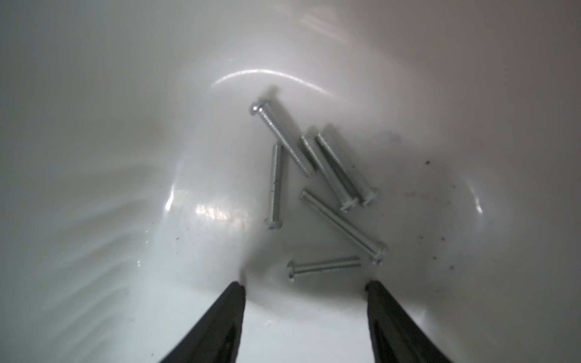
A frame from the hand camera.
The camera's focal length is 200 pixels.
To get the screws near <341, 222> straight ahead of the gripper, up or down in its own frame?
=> up
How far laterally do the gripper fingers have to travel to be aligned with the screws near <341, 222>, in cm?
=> right by 2.0 cm
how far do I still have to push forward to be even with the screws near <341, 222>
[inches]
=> 0.3 in
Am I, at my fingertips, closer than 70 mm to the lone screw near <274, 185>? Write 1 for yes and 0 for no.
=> 1
